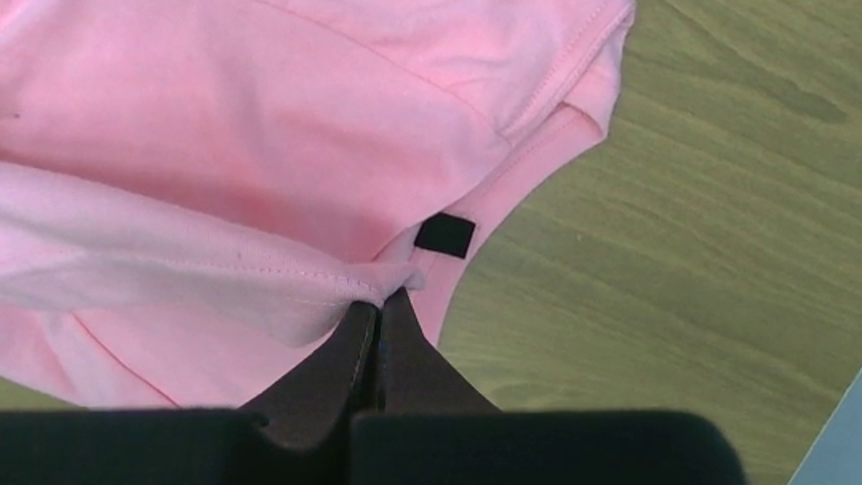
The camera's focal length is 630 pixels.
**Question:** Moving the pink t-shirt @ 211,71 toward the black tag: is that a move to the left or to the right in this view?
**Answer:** right

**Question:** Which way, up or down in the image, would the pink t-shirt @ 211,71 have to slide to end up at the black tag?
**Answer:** down

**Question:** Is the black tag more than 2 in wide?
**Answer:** no

